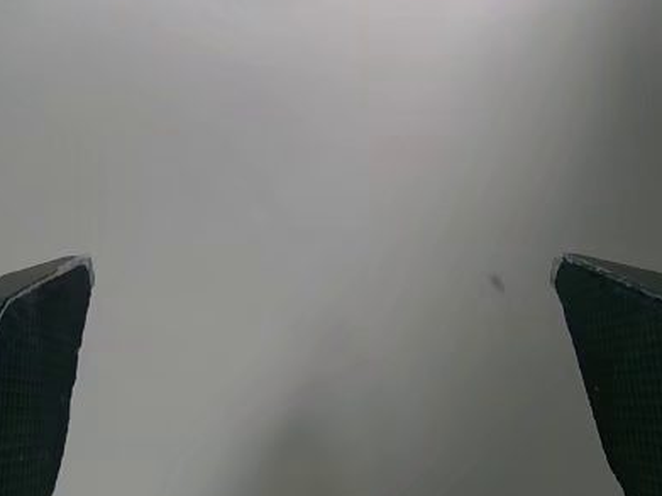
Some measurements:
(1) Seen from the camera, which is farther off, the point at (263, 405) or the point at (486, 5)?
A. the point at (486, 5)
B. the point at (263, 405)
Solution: A
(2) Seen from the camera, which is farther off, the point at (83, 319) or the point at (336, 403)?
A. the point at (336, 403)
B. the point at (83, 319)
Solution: A
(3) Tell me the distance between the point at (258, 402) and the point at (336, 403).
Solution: 15 millimeters
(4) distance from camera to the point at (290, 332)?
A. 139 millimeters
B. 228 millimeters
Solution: A
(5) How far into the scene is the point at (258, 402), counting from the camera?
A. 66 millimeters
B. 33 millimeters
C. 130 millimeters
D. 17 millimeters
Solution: C
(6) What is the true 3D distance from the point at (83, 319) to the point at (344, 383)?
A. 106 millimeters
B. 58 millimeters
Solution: B
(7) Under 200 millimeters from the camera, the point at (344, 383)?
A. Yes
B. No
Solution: A
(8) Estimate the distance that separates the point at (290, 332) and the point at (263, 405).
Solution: 17 millimeters
